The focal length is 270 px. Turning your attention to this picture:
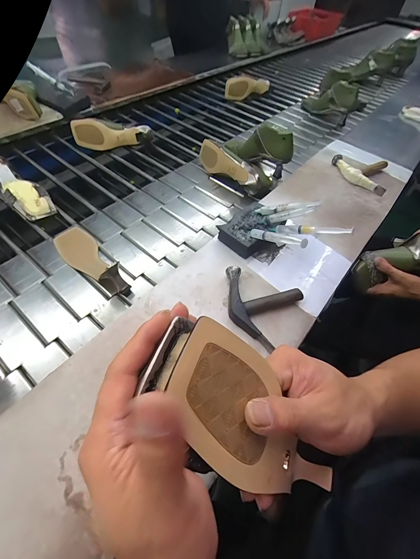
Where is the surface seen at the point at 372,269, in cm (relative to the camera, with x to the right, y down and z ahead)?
(35.4, -2.1, 57.8)

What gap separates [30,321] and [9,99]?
739 mm

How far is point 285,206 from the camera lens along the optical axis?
53.2cm

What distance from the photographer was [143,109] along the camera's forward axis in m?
1.028

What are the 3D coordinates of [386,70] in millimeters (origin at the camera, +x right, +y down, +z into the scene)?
(997, -1183, 1505)

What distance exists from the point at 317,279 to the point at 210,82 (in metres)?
1.240

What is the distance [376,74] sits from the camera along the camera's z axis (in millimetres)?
1477

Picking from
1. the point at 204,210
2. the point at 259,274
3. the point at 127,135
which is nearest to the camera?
the point at 259,274

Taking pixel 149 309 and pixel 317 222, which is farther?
pixel 317 222

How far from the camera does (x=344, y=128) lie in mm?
1058

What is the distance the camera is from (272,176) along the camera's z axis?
81.2 centimetres

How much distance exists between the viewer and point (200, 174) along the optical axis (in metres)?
0.796

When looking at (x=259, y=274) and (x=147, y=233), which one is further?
(x=147, y=233)

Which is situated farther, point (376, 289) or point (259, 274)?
point (376, 289)

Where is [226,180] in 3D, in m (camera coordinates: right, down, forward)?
(0.046, -0.277, 0.741)

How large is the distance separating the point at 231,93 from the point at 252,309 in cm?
110.4

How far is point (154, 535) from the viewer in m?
0.115

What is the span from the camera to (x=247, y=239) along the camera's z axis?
0.516 m

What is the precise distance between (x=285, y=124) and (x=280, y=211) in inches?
31.54

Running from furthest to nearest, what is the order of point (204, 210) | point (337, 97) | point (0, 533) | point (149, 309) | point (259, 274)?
point (337, 97) > point (204, 210) > point (259, 274) > point (149, 309) > point (0, 533)

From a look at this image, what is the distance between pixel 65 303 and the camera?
500mm

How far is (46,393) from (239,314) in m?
0.291

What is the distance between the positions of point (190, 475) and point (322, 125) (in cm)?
127.4
